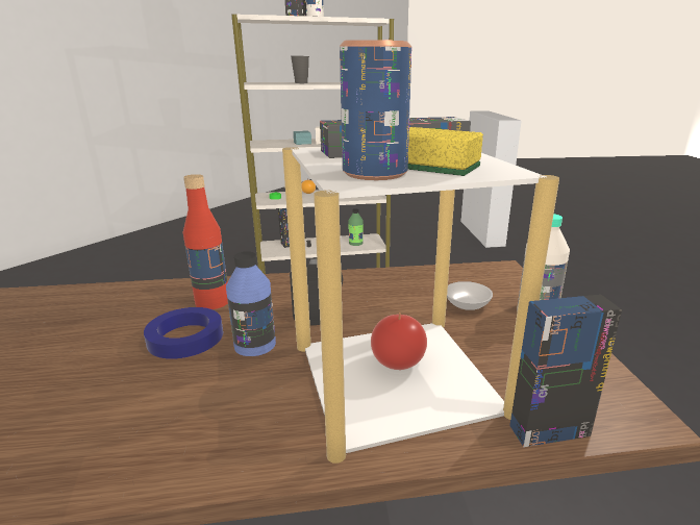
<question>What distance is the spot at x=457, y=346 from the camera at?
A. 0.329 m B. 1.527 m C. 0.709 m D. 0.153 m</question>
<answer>C.</answer>
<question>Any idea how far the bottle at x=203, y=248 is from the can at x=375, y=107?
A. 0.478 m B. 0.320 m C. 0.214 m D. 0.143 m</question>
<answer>A.</answer>
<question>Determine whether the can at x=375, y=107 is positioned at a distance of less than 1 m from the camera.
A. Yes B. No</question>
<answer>A.</answer>
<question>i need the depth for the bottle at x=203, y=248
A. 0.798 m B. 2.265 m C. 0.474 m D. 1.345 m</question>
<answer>A.</answer>
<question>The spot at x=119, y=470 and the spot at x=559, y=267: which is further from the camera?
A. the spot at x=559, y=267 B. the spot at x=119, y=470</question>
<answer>A.</answer>
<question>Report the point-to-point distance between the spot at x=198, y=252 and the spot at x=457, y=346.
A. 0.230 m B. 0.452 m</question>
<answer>B.</answer>
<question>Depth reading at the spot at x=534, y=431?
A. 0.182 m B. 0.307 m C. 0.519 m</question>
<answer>C.</answer>
